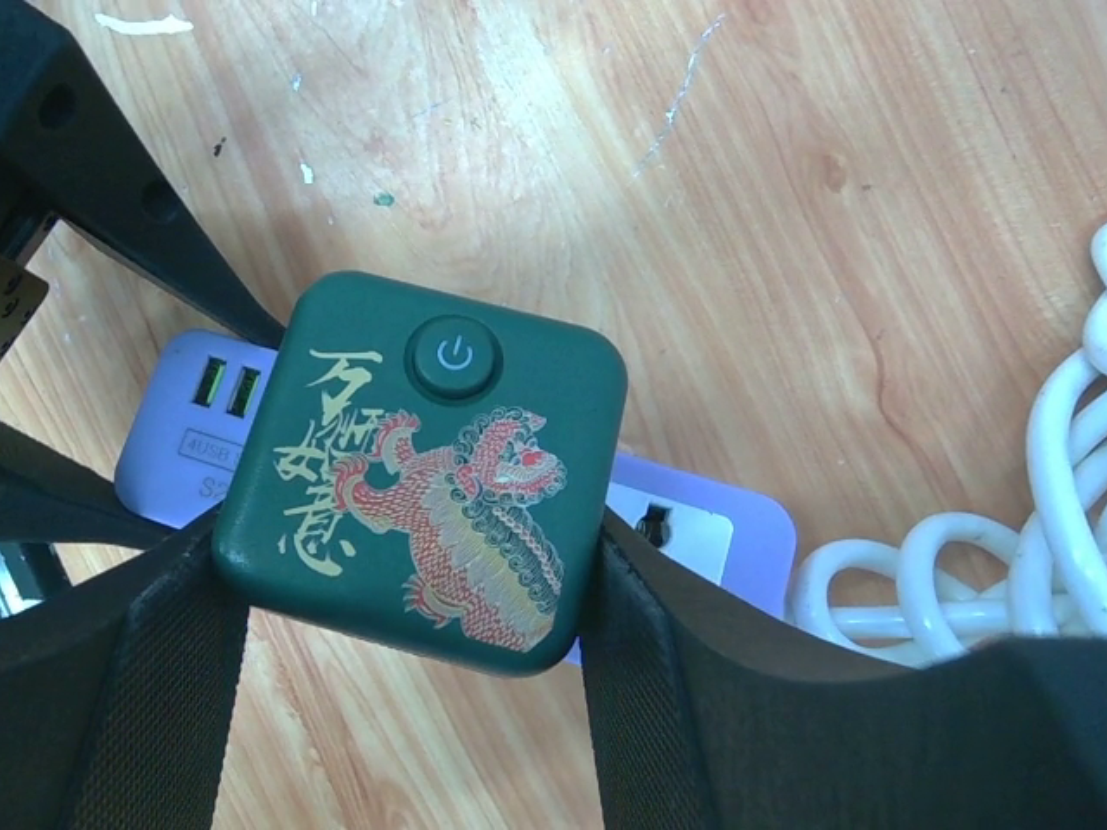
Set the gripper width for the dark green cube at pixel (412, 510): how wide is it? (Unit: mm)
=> Width-wise, the dark green cube at pixel (412, 510) comes in at 53 millimetres.
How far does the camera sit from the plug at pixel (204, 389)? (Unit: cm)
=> The camera sees the plug at pixel (204, 389) at a depth of 18.2 centimetres.
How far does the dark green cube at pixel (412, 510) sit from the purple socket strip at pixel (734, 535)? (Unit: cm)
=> A straight line from the purple socket strip at pixel (734, 535) to the dark green cube at pixel (412, 510) would be 8.6 centimetres long.
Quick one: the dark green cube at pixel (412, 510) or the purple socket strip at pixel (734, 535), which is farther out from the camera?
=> Comparing how far the purple socket strip at pixel (734, 535) and the dark green cube at pixel (412, 510) are from the camera, the farther is the purple socket strip.
